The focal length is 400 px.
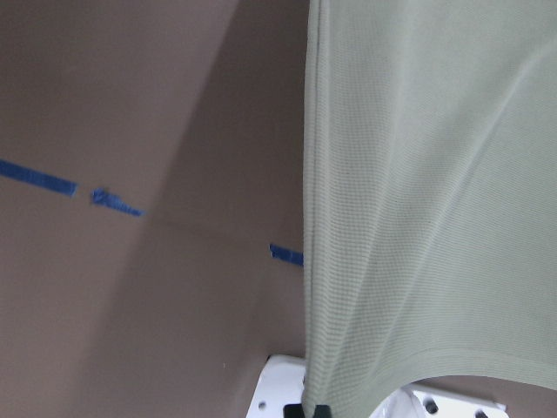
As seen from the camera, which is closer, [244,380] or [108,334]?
[108,334]

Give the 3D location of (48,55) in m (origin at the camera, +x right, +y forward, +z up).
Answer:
(-0.150, 0.262, 0.101)

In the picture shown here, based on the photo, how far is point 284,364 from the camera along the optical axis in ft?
1.099

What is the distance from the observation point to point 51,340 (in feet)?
0.958

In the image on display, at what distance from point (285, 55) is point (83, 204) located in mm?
178

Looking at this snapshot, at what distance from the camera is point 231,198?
0.304m

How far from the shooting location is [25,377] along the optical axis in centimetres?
29.1

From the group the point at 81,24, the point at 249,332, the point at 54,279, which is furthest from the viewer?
the point at 249,332

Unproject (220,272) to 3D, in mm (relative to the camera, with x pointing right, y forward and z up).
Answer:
(-45, 312, -47)

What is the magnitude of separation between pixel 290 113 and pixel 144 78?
4.18 inches

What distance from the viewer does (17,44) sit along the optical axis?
0.257 meters

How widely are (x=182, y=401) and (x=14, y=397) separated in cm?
12.0

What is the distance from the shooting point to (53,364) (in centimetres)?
29.5

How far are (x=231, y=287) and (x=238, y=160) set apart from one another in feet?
0.324

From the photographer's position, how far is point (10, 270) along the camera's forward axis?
0.911 ft

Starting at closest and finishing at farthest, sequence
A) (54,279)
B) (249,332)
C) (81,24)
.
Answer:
(81,24), (54,279), (249,332)

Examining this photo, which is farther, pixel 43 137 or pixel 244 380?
pixel 244 380

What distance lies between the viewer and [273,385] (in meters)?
0.336

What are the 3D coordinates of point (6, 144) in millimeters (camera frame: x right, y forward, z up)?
(-178, 264, 44)

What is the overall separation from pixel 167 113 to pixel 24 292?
0.160m

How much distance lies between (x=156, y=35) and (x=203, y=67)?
37 millimetres

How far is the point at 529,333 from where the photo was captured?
1.057 ft

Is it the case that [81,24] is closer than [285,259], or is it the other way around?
[81,24]
